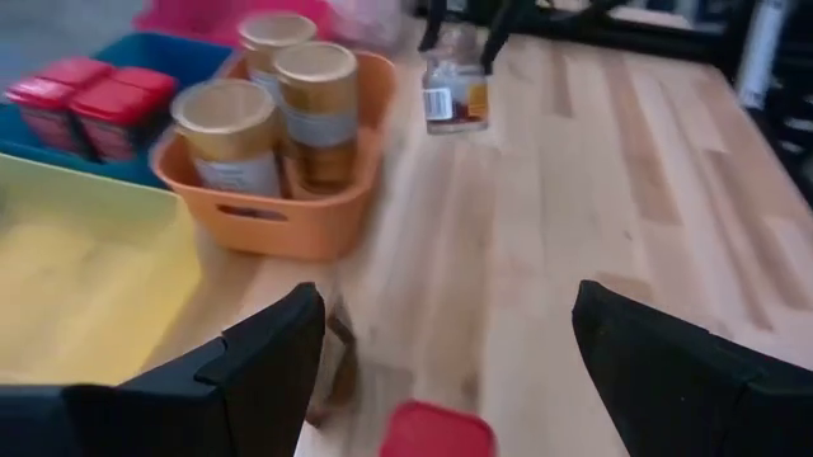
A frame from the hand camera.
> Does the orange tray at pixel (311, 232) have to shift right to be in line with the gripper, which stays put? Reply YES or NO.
YES
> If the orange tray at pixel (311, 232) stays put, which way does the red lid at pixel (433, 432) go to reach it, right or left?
Left
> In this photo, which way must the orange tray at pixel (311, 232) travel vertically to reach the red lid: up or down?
Down
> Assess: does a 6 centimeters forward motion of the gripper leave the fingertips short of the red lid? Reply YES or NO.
NO
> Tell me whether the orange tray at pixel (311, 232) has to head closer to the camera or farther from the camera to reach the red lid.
Closer
